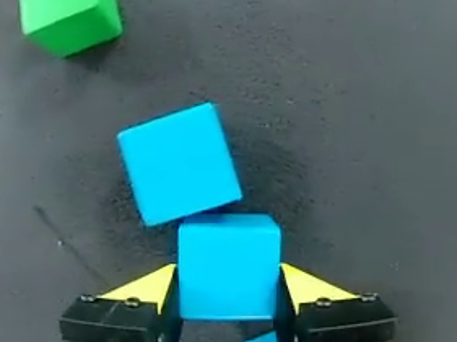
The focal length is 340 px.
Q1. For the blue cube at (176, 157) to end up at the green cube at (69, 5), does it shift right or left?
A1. left

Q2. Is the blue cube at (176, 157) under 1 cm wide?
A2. No.

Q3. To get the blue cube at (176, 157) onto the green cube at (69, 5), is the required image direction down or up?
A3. up

